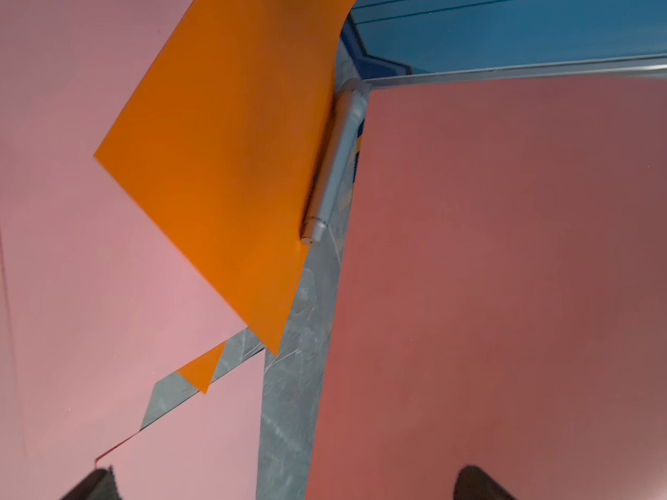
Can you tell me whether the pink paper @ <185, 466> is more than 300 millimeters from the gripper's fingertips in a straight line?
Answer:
No.
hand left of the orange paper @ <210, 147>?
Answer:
No.
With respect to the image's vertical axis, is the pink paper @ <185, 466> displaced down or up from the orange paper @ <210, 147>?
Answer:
down
